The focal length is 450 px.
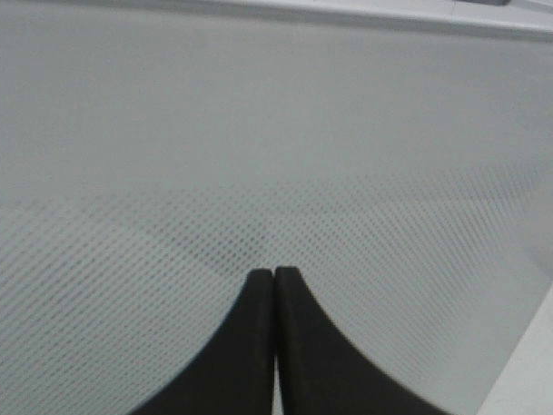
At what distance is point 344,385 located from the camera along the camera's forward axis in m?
0.069

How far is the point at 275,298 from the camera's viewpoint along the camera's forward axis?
0.330 feet

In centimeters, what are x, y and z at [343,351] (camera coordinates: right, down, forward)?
(1.2, 2.5, 8.0)

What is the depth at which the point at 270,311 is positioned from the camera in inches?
3.80

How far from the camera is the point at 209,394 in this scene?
6.8 cm

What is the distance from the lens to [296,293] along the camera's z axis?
102mm

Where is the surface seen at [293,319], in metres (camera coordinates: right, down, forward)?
(0.003, 0.022, 0.091)

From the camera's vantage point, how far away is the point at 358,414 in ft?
0.199

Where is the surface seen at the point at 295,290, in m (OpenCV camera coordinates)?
(0.004, 0.019, 0.103)

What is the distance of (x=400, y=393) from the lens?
6.7cm

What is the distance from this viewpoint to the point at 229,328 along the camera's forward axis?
0.291 feet

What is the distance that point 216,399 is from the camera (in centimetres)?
6.6
